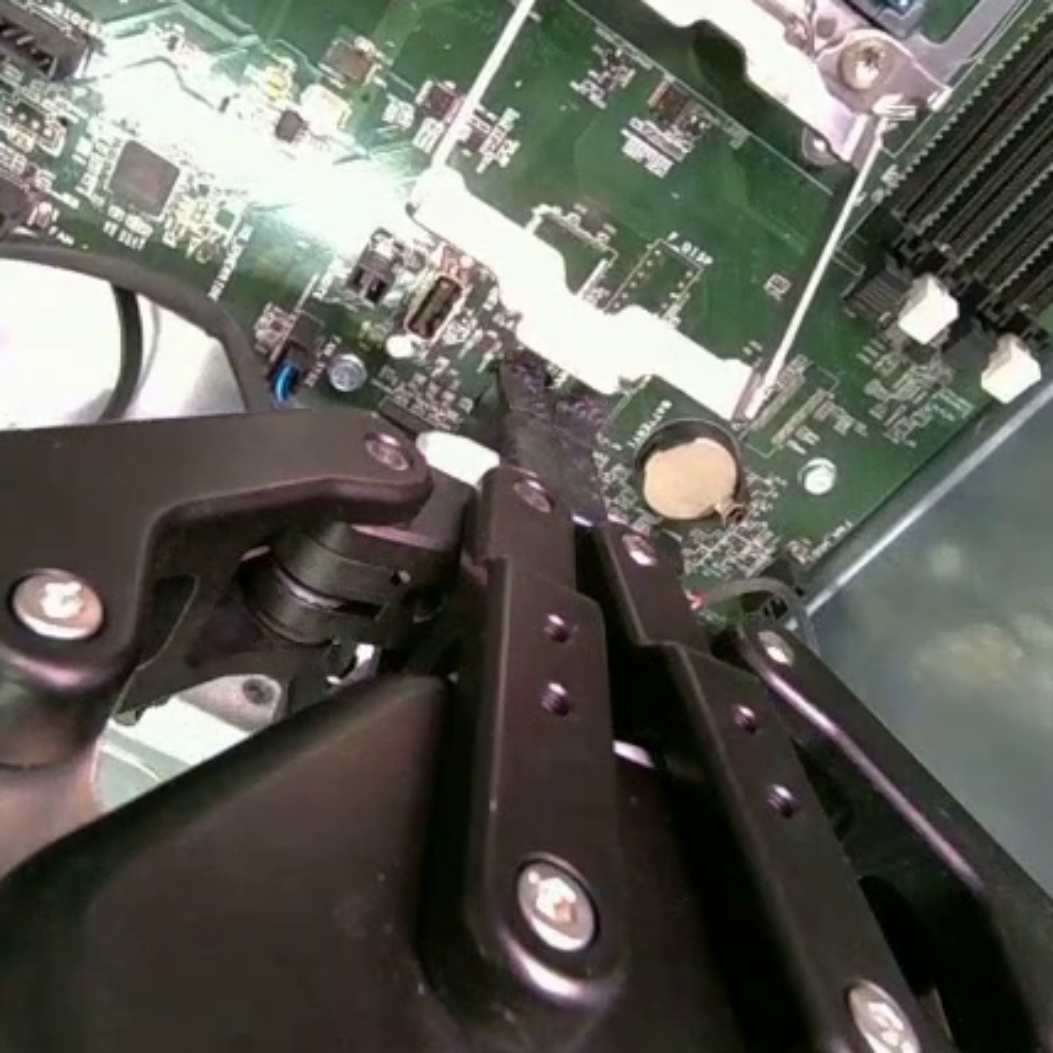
**Any idea how wide the chip located at (146, 175) is? No need to be exact. Tell me briefly.**
1 cm or so.

**Checking: how far is the green circuit board located at (244, 126) from the chip located at (146, 175)? No need to be exact. Tell me briefly.**
roughly 2 cm

